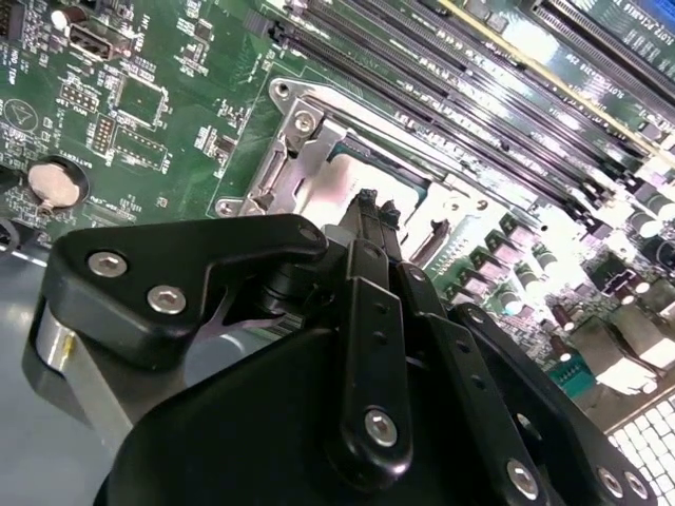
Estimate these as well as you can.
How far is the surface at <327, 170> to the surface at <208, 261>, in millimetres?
The distance is about 89 millimetres.
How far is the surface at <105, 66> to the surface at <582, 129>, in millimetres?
The distance is about 179 millimetres.
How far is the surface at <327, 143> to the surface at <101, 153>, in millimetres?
The distance is about 93 millimetres.
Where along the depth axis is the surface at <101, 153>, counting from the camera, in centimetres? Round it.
Around 17 centimetres.
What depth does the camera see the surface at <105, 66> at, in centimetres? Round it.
Roughly 15 centimetres.
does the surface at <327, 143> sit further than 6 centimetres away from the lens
Yes
